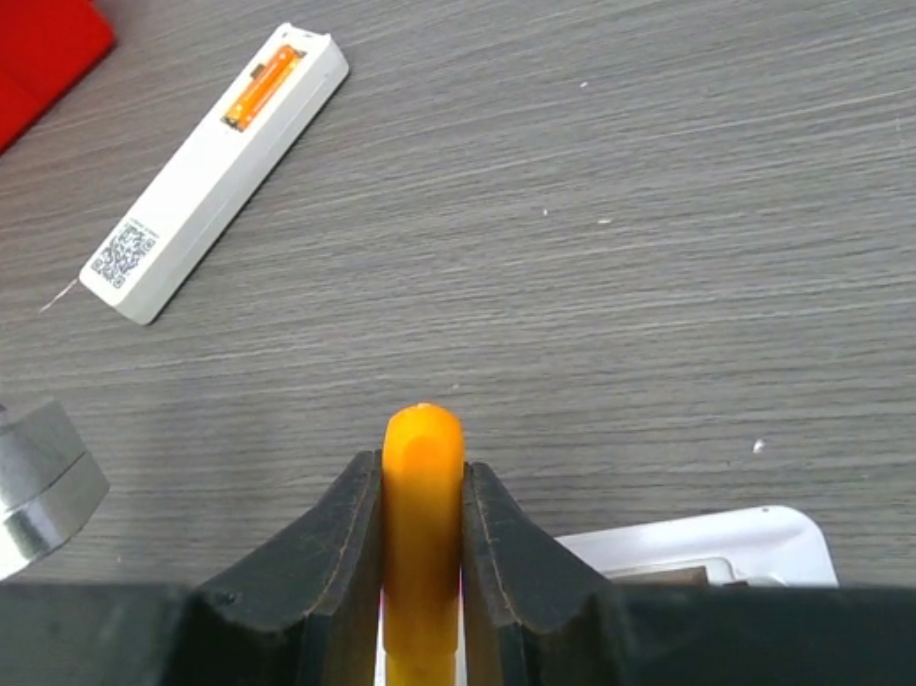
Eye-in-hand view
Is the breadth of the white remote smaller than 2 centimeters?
No

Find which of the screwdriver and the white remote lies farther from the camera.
white remote

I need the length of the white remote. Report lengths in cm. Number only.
14.7

